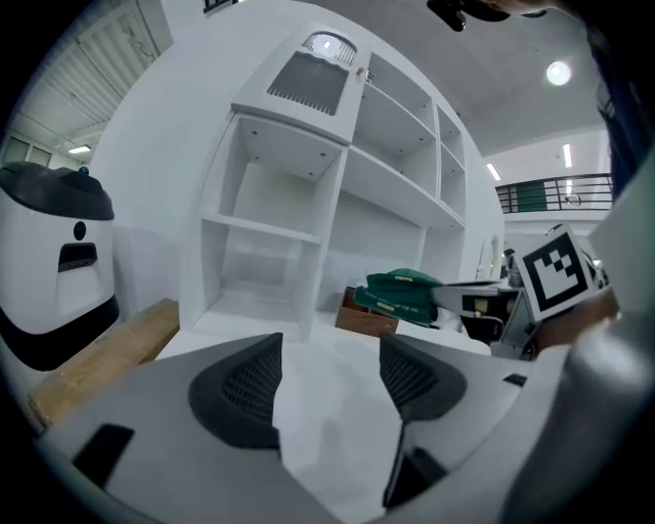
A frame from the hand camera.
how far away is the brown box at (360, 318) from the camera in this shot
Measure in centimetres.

Approximately 45.7 cm.

